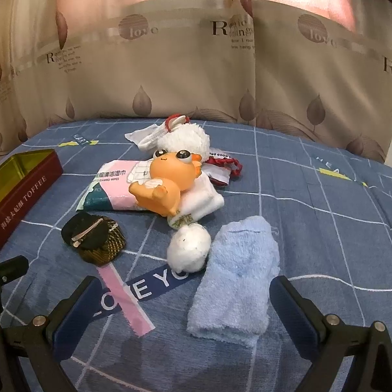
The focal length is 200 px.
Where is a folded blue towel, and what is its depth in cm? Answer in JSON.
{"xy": [235, 275], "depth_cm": 15.4}
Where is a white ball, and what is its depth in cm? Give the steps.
Pixel: (189, 247)
Opposite edges: (180, 273), (197, 223)
Apparent size = sqrt((197 - 180)**2 + (273 - 223)**2) = 53 px
Real size ~ 4.6 cm
Depth = focal length * real size / apparent size = 200 * 4.6 / 53 = 17.4 cm
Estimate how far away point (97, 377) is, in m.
0.109
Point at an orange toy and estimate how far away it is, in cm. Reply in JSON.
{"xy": [166, 187], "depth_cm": 18.5}
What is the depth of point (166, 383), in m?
0.111
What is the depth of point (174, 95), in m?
0.423
